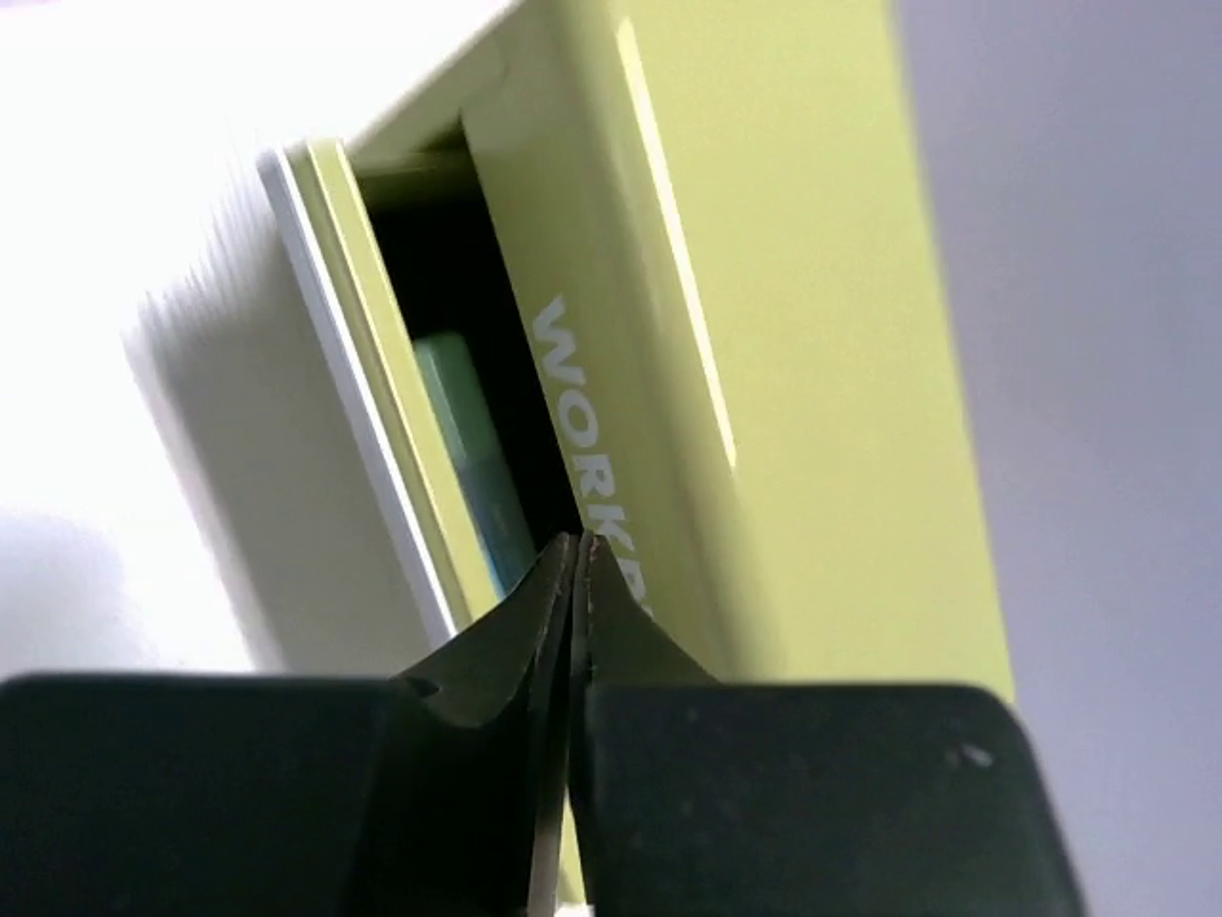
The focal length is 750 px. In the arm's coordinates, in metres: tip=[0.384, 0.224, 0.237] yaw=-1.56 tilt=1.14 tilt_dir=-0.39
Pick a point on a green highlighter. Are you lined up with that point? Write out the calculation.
Green highlighter: pixel (451, 383)
Spot straight below the gripper: (397, 548)
Offset right in the image ≈ 0.031 m
Offset up in the image ≈ 0.058 m
Image right, in the arm's axes = (cos(yaw), sin(yaw)) = (cos(-1.56), sin(-1.56)) = (0.011, -1.000)
Image up, in the arm's axes = (-sin(yaw), cos(yaw)) = (1.000, 0.011)
Move = offset right × image right + offset up × image up = 0.031 × (0.011, -1.000) + 0.058 × (1.000, 0.011) = (0.058, -0.030) m
Target = tip + move = (0.384, 0.224) + (0.058, -0.030) = (0.442, 0.194) m
Distance to move = √(0.058² + (-0.030)²) = 0.065 m
Lined up (within 0.02 m)? 0.065 ≥ 0.02, so no
